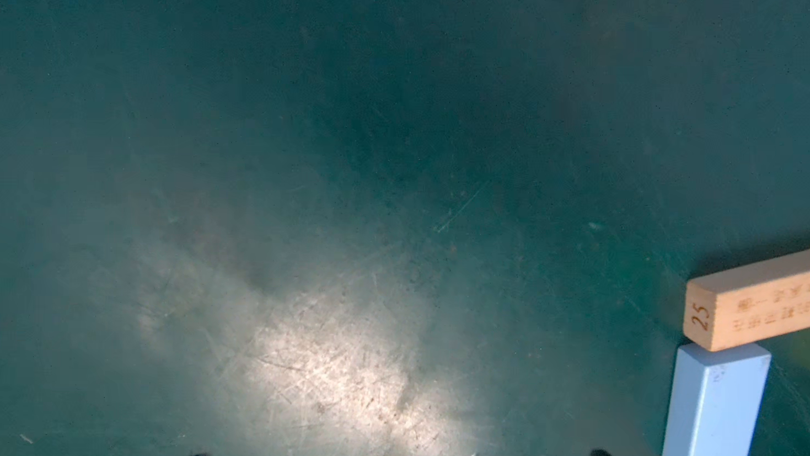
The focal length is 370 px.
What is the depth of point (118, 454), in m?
0.145
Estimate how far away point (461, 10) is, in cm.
11.1
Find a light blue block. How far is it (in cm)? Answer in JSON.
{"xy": [719, 380], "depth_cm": 14.9}
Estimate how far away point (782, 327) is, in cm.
14.5
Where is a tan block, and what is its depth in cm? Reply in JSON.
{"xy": [807, 288], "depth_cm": 14.0}
